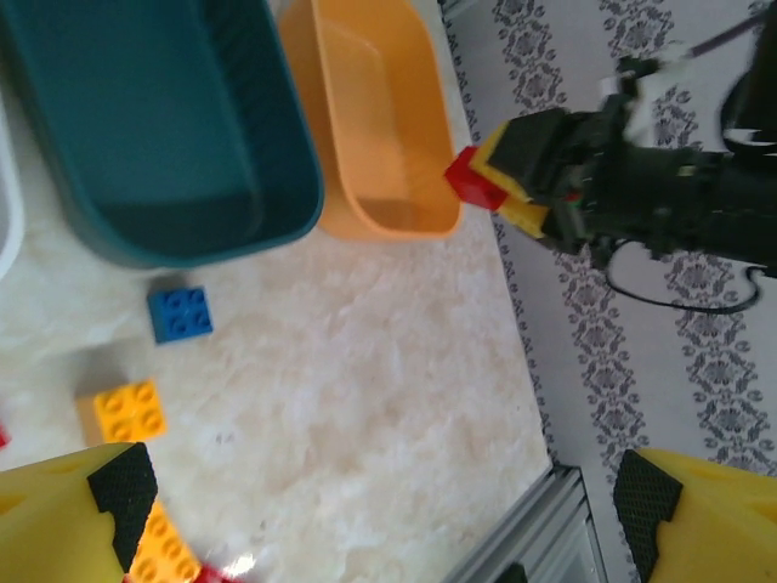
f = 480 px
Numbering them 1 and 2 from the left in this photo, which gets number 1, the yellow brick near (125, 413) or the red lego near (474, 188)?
the yellow brick
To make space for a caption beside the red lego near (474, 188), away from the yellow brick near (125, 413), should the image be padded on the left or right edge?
right
